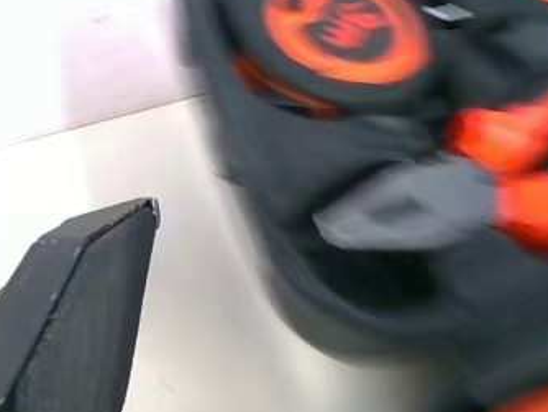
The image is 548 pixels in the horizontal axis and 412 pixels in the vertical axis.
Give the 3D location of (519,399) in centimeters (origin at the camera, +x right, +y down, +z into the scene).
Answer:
(5.2, 4.1, 13.5)

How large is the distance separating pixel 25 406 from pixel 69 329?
0.034 ft

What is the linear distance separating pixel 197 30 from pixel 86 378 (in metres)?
0.116

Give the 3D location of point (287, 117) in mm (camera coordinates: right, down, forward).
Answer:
(4, -22, 162)

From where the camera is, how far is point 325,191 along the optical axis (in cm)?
15.0

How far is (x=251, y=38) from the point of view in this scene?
0.567 feet

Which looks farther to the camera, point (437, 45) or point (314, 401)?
point (437, 45)

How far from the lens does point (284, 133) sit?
15.8 centimetres

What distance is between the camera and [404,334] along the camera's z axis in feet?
0.447

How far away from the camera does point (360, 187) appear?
15.2 cm

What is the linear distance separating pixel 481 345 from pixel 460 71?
0.267 ft

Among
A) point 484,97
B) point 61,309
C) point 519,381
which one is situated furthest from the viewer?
point 484,97

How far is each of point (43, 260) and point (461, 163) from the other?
4.42 inches

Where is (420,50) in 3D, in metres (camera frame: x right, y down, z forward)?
(0.041, -0.044, 0.180)

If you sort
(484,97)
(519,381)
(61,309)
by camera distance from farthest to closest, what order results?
(484,97), (519,381), (61,309)

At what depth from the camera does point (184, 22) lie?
17.3 centimetres

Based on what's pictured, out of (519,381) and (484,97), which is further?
(484,97)

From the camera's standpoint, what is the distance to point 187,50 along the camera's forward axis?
0.557 ft

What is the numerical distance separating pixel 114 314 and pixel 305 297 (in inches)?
2.41

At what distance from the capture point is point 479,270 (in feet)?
0.474

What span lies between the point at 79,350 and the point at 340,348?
7.6 cm

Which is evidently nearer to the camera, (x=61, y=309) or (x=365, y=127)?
(x=61, y=309)

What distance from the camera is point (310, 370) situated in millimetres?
140
